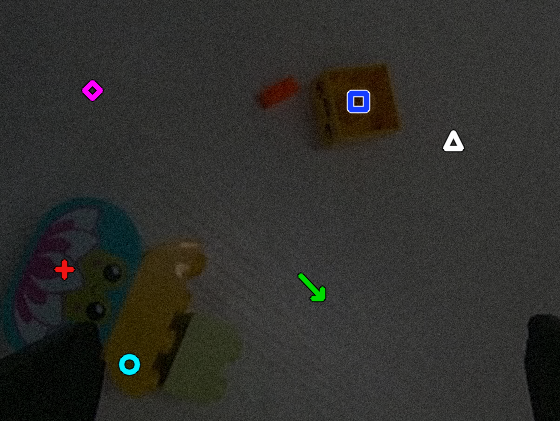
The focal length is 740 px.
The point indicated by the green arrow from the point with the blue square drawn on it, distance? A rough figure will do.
~91 millimetres
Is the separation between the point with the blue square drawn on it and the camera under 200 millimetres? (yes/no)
No.
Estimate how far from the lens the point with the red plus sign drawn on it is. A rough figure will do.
Its depth is about 269 millimetres.
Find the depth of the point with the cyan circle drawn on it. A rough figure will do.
Approximately 272 millimetres.
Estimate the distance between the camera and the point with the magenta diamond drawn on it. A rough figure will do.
About 312 millimetres from the camera.
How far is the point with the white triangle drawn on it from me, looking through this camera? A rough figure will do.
About 363 millimetres from the camera.
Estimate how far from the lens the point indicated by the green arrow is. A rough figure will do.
I'd estimate 331 millimetres.
